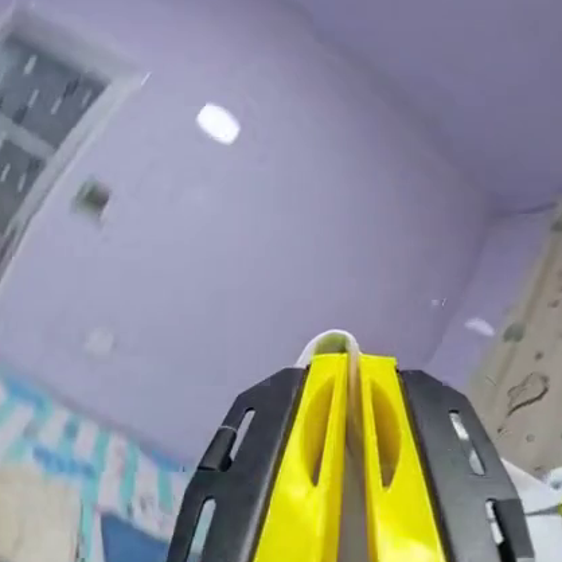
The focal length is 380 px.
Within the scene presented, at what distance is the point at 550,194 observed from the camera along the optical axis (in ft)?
6.256

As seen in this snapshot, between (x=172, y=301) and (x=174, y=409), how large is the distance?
54.1 centimetres

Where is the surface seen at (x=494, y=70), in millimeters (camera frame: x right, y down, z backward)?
(987, -1111, -1565)

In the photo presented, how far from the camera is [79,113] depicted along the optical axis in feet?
5.780

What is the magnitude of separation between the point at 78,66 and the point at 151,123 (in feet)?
1.834

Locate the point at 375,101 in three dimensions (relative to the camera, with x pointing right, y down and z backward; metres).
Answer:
(0.529, -1.117, -2.166)

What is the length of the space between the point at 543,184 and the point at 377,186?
1028 millimetres

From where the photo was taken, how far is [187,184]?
189.8cm

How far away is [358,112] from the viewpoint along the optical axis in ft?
7.009

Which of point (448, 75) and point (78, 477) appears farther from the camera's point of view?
point (448, 75)

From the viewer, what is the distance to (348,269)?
6.933 feet

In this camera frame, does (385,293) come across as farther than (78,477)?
Yes

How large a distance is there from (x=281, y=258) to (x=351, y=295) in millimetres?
452

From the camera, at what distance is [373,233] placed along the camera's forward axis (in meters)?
2.158

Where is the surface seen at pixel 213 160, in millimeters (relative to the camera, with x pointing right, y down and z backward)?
(-358, -617, -1925)

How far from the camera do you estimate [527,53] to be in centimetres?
135.2

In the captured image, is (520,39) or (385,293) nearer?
(520,39)

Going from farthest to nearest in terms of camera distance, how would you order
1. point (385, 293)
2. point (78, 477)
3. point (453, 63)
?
point (385, 293), point (453, 63), point (78, 477)

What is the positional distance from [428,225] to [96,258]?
74.66 inches

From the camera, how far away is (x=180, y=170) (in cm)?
188.7

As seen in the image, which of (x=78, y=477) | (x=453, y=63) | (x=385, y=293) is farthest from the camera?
(x=385, y=293)

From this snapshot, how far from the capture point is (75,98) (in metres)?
1.755

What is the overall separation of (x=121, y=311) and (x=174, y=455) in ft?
2.559
